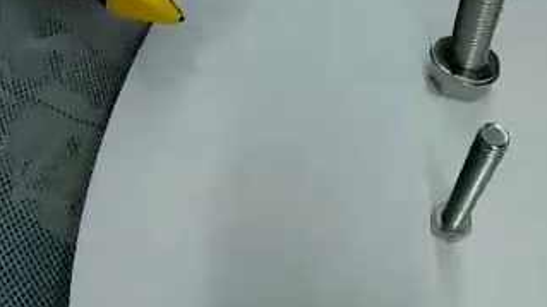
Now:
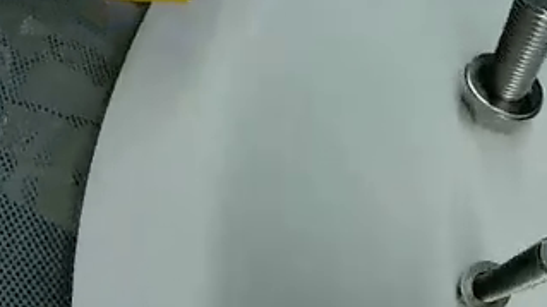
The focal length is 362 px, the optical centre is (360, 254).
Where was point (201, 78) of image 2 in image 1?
[202, 73]
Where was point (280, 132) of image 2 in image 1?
[271, 111]
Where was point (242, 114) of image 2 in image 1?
[238, 99]
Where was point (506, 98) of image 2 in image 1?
[467, 68]
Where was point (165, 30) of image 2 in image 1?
[169, 38]
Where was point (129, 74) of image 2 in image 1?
[136, 75]
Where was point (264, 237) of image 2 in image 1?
[257, 195]
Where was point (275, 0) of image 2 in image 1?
[266, 11]
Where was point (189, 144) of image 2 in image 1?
[191, 126]
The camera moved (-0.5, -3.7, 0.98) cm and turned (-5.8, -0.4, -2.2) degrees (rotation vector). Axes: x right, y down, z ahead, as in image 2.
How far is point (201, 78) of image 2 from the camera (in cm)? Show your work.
In image 1: (202, 73)
Lens distortion: too large to triangulate
Depth ~ 16.4 cm
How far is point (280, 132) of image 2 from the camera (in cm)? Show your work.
In image 1: (271, 111)
Lens distortion: too large to triangulate
Depth ~ 15.4 cm
